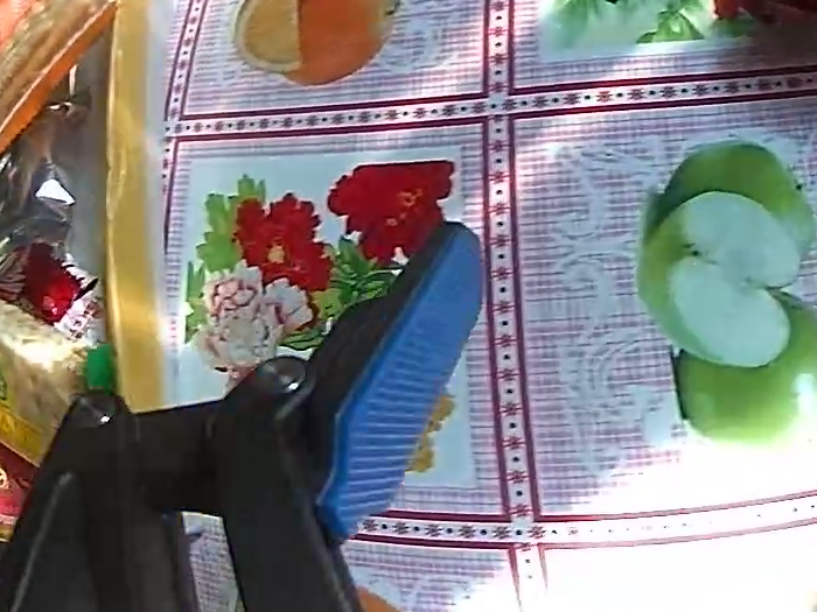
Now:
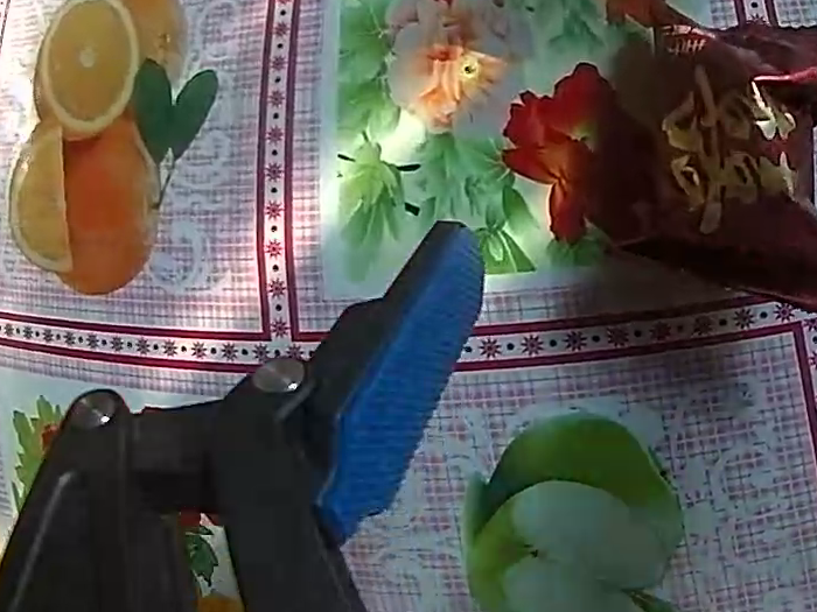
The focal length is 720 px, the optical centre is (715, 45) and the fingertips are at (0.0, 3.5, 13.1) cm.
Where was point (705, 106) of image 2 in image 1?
out of view
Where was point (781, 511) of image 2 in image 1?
out of view
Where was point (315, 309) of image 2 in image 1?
[531, 71]
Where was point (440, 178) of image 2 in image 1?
out of view
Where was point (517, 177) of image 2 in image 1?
out of view
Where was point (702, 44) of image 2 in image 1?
out of view
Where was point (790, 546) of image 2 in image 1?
out of view
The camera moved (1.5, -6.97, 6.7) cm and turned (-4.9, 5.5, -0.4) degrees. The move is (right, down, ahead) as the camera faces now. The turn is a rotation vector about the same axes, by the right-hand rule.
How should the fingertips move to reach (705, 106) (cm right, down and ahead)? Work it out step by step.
In image 1: out of view, so can't triangulate
Depth ~ 14.1 cm
Right of the camera = (x - centre x) * depth / focal length = (705 - 715) * 14.1 / 720 = -0.2 cm
Down from the camera = (y - centre y) * depth / focal length = (106 - 45) * 14.1 / 720 = 1.2 cm
Offset = (right, down, depth) - fingertips = (-0.2, 1.2, 14.1) - (0.0, 3.5, 13.1) = (-0.2, -2.3, 1.0) cm
Between the fingers? no
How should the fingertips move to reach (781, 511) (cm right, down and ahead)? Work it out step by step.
In image 1: out of view, so can't triangulate
Depth ~ 13.4 cm
Right of the camera ~ 1.4 cm
Down from the camera ~ 10.3 cm
Offset = (right, down, depth) - fingertips = (1.4, 10.3, 13.4) - (0.0, 3.5, 13.1) = (1.4, 6.8, 0.3) cm
Between the fingers? no
